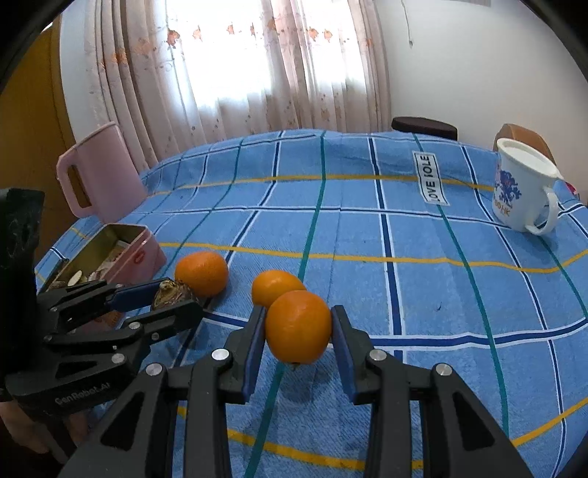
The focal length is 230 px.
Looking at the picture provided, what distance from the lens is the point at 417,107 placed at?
1.67 metres

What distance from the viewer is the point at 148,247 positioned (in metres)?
0.21

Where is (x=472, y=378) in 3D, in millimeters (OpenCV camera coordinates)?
(109, 78, 92)

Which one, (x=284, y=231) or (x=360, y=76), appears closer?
(x=284, y=231)

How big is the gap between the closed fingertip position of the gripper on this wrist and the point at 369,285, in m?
0.07

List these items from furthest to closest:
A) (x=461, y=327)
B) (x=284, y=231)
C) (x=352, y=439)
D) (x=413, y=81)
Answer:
(x=413, y=81) → (x=284, y=231) → (x=461, y=327) → (x=352, y=439)

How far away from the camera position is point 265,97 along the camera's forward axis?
112.0cm

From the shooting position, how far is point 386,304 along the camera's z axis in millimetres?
150

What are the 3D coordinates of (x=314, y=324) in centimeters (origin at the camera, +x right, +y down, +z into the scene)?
(0.8, 3.3, 10.1)

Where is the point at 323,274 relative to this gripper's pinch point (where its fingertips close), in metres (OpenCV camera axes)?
(0.021, -0.019, 0.056)

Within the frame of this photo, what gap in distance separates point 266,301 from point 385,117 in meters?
2.35

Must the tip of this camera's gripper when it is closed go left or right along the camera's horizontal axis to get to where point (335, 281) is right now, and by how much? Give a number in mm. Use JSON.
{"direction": "right", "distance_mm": 30}

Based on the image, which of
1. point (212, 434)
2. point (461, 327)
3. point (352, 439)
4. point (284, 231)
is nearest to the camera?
point (212, 434)

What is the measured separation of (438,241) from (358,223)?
0.09 m

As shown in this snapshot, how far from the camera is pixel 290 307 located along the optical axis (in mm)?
106

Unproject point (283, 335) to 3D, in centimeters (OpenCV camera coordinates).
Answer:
(-0.6, 3.8, 10.0)

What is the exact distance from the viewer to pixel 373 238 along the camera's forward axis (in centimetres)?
20.8

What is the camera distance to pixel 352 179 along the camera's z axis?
0.30 metres

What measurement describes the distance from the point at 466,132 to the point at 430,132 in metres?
0.59

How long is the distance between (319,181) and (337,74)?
168.5 centimetres

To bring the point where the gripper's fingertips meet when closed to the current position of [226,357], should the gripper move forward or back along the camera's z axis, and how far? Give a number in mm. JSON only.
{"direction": "back", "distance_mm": 55}

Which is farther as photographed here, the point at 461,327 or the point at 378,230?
the point at 378,230

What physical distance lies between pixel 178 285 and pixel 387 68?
2.52 meters

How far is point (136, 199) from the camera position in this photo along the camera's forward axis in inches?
15.82

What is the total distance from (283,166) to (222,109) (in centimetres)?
101.4

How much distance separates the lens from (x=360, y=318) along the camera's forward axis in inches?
5.79

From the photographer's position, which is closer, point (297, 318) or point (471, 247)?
point (297, 318)
